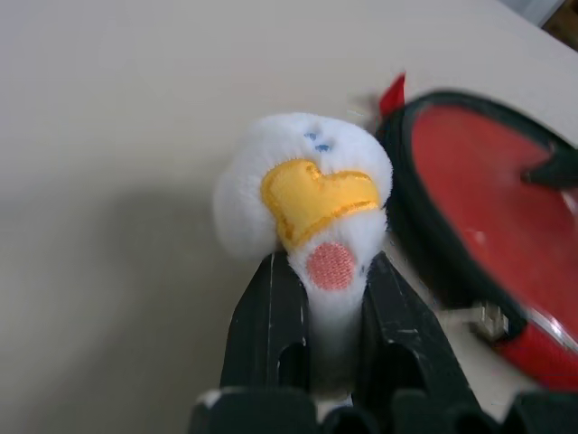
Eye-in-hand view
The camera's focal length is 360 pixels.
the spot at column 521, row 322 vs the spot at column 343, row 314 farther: The spot at column 521, row 322
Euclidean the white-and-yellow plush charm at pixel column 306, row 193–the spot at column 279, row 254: 1.5 centimeters
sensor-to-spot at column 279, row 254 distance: 7.8 centimeters
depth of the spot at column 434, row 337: 6.2 centimeters
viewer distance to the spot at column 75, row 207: 11.3 centimeters
